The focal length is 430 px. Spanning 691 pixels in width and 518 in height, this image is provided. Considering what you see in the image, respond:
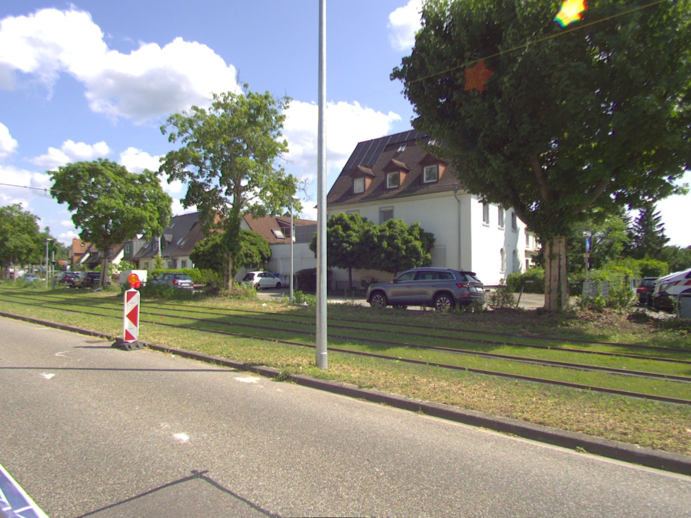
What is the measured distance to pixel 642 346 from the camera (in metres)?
10.0

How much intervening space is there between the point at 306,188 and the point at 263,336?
11.8 m

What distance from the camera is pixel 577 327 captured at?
12243mm

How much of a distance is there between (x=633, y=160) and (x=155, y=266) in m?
46.9

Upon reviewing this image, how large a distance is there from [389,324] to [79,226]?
3170cm

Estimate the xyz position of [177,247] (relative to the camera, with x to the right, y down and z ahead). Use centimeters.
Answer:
(-2266, -151, 5734)

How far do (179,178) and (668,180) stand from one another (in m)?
23.1

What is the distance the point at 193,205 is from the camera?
83.9 ft

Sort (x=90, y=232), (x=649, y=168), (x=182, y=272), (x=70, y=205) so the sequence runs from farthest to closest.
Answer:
(x=182, y=272)
(x=90, y=232)
(x=70, y=205)
(x=649, y=168)

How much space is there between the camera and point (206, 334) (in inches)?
518

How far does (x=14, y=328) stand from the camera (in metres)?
14.7

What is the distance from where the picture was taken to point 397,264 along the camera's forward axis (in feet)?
83.4

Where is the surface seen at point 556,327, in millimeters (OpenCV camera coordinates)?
(5975, 1890, 12457)

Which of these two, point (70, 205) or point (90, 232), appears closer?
point (70, 205)

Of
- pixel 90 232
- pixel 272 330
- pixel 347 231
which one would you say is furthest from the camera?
pixel 90 232

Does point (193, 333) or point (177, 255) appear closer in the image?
point (193, 333)

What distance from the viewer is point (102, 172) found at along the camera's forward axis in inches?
1352

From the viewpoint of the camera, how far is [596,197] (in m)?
12.5

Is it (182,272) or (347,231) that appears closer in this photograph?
(347,231)

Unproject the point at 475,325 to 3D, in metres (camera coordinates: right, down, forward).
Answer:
(4.02, 2.02, 13.54)

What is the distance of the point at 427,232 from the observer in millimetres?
28381

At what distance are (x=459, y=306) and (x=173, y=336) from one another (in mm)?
9373

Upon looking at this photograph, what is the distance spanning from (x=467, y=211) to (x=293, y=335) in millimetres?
17437
